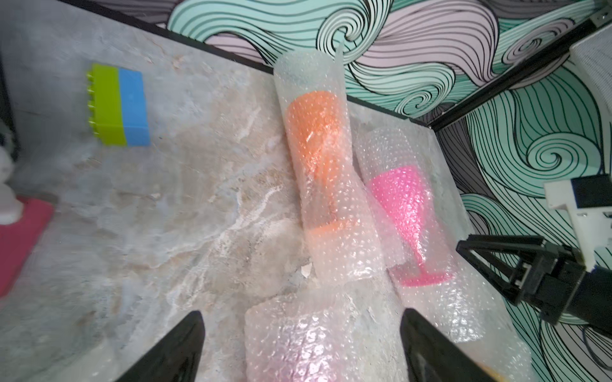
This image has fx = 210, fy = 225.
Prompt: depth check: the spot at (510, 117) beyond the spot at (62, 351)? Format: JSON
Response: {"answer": true}

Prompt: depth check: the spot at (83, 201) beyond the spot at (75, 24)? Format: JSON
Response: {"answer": false}

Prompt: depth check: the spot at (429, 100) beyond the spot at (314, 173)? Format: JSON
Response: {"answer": true}

